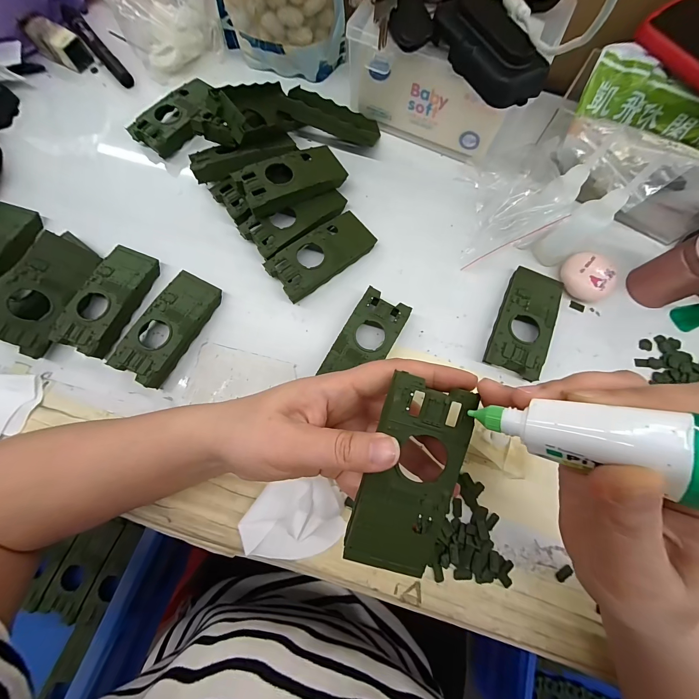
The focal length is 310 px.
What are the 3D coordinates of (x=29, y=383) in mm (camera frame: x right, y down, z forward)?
(-283, 30, 272)

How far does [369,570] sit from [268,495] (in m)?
0.100

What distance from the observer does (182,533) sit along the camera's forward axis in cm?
25.2

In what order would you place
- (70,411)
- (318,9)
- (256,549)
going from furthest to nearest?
(318,9)
(70,411)
(256,549)

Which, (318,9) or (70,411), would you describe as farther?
(318,9)

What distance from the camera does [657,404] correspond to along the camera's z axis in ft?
0.367

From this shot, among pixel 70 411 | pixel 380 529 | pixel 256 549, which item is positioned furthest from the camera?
pixel 70 411

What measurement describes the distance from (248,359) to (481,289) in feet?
0.771

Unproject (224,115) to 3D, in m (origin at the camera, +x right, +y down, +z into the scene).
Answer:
(-0.116, -0.217, 0.286)

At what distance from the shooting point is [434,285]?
1.002ft

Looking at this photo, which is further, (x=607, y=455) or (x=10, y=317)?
(x=10, y=317)

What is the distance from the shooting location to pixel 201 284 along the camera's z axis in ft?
0.949

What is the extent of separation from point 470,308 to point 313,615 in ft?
1.028

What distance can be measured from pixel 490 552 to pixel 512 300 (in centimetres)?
21.3

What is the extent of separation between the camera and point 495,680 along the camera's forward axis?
0.737m

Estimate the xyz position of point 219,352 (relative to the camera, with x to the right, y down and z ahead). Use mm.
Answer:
(-121, 2, 286)

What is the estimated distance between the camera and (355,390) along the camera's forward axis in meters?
0.174

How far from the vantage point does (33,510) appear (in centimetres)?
18.6

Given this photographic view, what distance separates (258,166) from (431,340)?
9.18 inches

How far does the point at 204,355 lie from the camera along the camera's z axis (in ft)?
0.936

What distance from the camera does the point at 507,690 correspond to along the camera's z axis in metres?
0.691

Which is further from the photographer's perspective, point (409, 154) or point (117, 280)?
point (409, 154)

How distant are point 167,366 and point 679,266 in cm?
44.8
